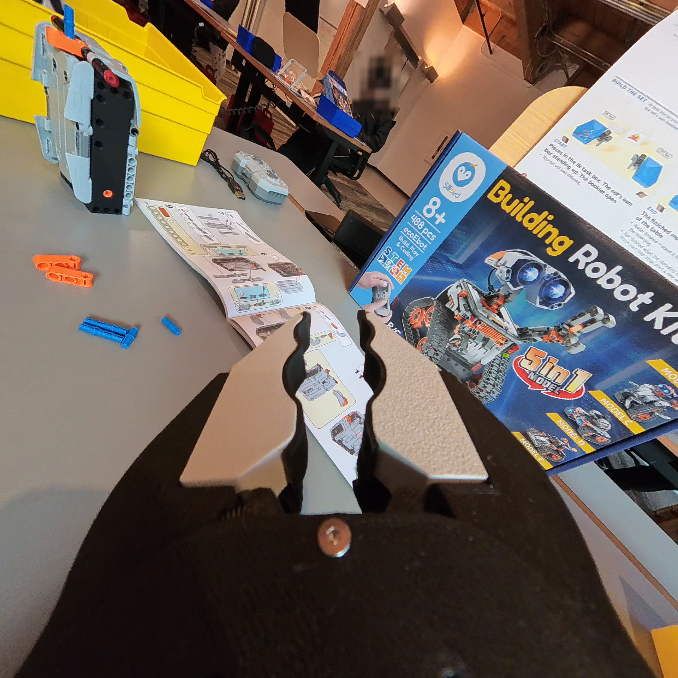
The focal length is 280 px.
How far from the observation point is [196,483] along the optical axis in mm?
63

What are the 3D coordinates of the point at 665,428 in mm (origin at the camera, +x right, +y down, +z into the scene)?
(272, 75, 237)

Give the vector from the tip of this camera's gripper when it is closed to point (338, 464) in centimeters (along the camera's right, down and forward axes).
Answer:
(0.1, 10.9, 6.4)

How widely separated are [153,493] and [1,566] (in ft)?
0.381

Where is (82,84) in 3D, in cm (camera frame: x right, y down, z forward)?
(-17.5, -17.3, 19.4)

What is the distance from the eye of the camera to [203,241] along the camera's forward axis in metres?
0.307

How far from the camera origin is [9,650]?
0.099m

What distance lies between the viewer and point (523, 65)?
4957 mm

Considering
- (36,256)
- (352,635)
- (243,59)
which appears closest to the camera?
(352,635)

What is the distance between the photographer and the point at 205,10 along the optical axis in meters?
2.343

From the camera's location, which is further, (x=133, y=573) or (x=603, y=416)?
(x=603, y=416)

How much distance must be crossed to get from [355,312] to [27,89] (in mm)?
394

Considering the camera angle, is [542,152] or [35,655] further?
[542,152]

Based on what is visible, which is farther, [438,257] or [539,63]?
[539,63]

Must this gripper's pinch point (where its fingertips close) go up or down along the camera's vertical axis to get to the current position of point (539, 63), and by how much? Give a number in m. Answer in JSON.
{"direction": "up", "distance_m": 4.772}

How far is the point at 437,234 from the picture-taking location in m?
0.321

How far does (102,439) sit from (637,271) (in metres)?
0.390

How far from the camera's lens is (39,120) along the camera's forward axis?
0.228 m

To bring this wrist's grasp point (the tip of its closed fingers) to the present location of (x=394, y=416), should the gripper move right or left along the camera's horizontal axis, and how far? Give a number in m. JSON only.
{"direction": "right", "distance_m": 0.017}

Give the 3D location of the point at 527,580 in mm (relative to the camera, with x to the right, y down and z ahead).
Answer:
(30, 38, 45)

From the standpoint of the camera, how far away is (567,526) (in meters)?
0.055

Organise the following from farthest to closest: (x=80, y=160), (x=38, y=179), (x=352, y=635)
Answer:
(x=38, y=179) > (x=80, y=160) > (x=352, y=635)

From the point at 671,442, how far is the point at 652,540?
3.967ft

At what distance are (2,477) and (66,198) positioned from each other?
0.241 meters

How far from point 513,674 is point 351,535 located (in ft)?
0.086

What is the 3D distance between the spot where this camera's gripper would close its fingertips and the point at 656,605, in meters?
0.497

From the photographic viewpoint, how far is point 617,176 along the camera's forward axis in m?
0.333
